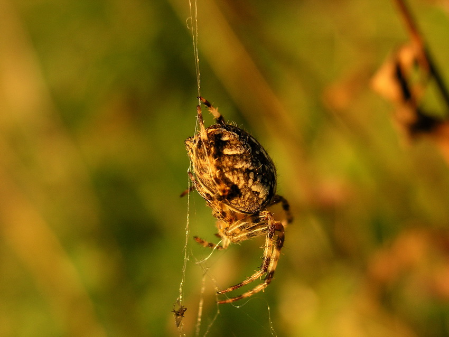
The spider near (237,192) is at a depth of 63 millimetres.
